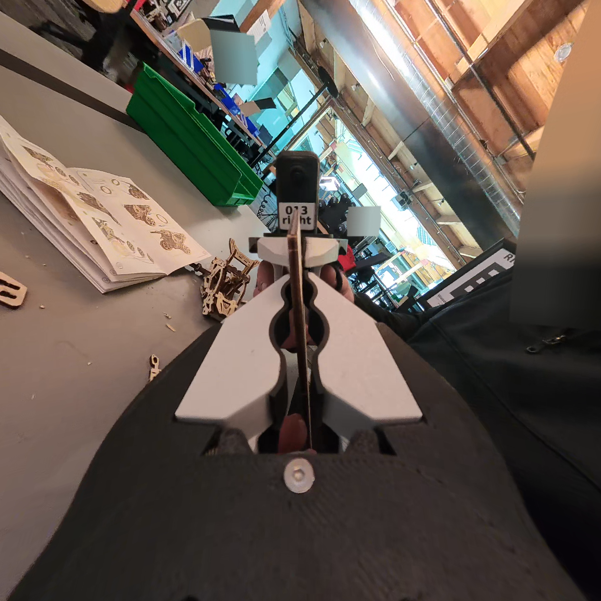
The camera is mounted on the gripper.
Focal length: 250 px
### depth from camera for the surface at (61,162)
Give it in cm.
29.5 cm.

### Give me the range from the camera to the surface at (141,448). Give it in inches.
2.3 in.

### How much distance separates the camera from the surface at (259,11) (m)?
3.454 m.

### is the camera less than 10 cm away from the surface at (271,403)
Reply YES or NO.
YES.

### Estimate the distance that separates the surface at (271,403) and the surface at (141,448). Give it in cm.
3.1 cm.

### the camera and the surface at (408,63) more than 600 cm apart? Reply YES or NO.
NO.

